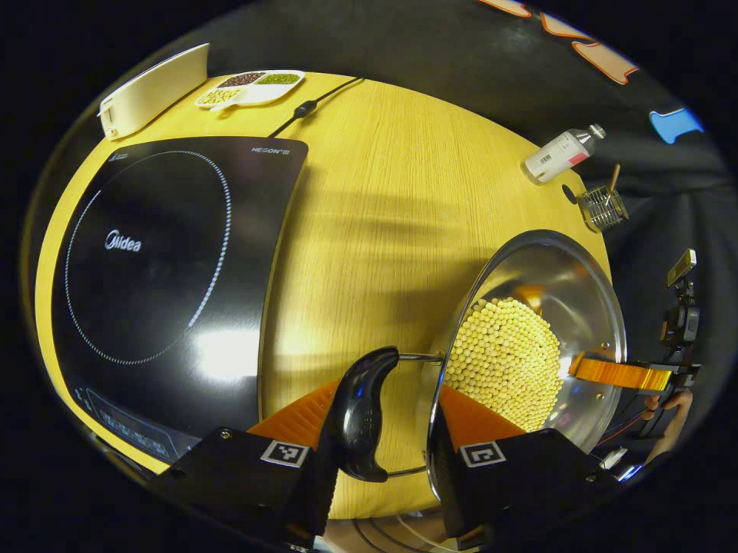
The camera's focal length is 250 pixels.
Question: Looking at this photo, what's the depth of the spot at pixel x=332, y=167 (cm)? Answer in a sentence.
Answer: The camera sees the spot at pixel x=332, y=167 at a depth of 24.6cm.

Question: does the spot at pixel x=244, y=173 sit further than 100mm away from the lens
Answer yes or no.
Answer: Yes.

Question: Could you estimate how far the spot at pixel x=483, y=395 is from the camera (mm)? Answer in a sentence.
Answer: The depth of the spot at pixel x=483, y=395 is 156mm.

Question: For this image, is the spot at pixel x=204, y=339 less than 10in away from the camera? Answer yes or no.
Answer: Yes.

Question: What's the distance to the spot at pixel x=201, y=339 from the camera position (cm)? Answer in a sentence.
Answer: Seen from the camera, the spot at pixel x=201, y=339 lies at a depth of 12.8cm.

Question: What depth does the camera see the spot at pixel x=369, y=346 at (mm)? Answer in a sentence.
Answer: Along the camera's viewing axis, the spot at pixel x=369, y=346 is 203mm out.

